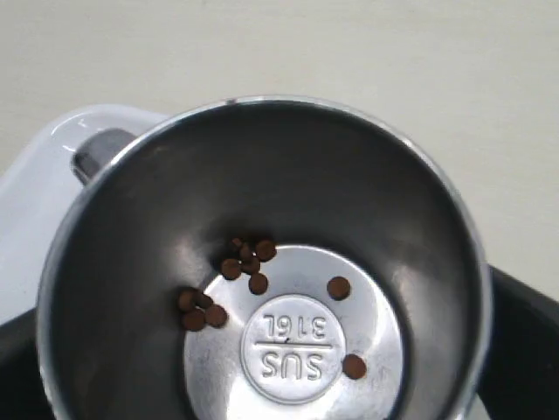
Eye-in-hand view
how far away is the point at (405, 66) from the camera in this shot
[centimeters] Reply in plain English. The depth of the point at (405, 66) is 24.3 centimeters.
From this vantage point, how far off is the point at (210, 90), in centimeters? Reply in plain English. Relative to the camera, the point at (210, 90) sits at a depth of 24.4 centimeters.
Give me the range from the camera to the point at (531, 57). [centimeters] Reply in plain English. From where the picture was taken, the point at (531, 57) is about 23.8 centimeters away.
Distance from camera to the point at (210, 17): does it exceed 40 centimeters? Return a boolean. False
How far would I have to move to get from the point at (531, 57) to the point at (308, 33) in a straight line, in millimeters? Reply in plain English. Measured point to point, the point at (531, 57) and the point at (308, 33) are 125 millimeters apart.
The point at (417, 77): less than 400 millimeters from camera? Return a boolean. True
